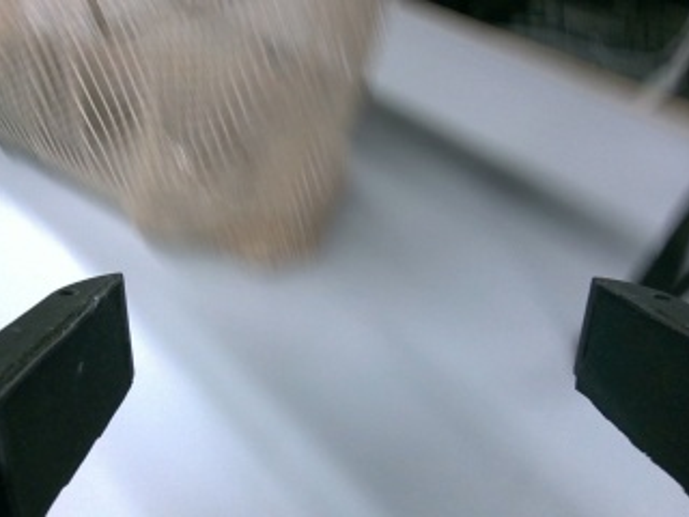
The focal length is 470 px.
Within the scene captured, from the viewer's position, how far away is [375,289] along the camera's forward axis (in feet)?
0.809

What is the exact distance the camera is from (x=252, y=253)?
242mm

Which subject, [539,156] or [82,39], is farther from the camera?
[539,156]

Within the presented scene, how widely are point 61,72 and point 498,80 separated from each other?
327 mm

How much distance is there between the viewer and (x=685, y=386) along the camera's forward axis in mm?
72

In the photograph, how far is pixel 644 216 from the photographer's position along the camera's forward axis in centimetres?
30.3

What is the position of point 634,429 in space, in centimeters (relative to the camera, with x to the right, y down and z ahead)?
(4.8, 2.9, 8.1)

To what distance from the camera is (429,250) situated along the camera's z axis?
10.56 inches

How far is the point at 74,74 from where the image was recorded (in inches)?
8.99

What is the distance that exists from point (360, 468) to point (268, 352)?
0.065 m

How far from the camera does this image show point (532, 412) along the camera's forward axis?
0.694 feet

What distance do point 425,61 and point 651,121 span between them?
182 millimetres

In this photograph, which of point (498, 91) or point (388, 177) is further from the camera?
point (498, 91)

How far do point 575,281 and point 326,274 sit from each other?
0.445ft

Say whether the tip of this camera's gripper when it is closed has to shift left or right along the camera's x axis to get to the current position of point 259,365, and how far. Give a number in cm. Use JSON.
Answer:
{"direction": "left", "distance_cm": 3.9}

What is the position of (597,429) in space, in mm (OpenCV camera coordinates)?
(109, 74, 209)

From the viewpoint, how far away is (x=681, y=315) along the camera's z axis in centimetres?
7.6

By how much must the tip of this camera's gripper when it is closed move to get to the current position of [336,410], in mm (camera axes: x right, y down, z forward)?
(-4, 59, 90)

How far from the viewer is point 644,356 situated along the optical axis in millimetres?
78

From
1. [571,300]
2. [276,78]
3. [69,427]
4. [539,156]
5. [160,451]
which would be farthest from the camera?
[539,156]

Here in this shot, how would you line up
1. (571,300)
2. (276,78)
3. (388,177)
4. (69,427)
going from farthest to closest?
(388,177)
(571,300)
(276,78)
(69,427)

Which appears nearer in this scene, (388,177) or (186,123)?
(186,123)

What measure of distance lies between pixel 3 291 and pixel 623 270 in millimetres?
332

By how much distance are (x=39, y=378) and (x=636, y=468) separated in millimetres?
225

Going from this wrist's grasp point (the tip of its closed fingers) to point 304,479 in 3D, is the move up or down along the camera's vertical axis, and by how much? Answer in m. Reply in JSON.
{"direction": "down", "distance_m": 0.081}

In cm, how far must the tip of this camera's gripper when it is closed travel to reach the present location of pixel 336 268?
14.1

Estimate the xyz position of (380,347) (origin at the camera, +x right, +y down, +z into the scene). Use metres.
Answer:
(0.016, 0.043, 0.225)
